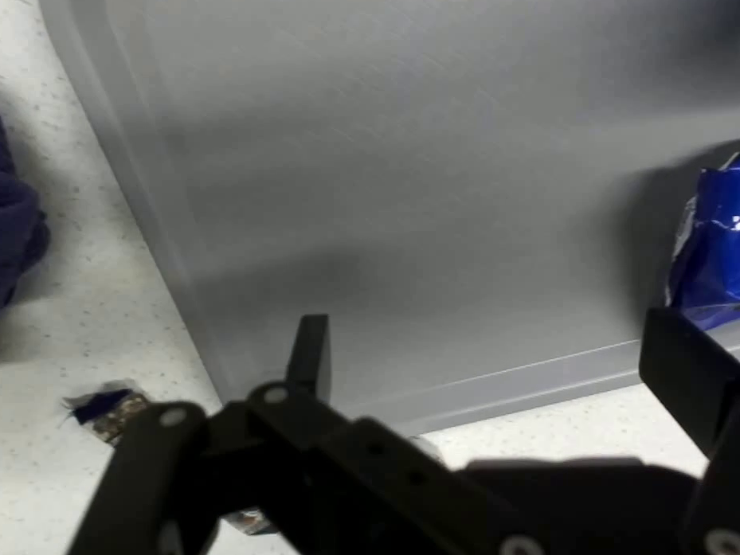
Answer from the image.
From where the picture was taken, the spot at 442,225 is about 11.8 inches away.
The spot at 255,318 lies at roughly 12.5 inches from the camera.
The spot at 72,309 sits 12.1 inches from the camera.
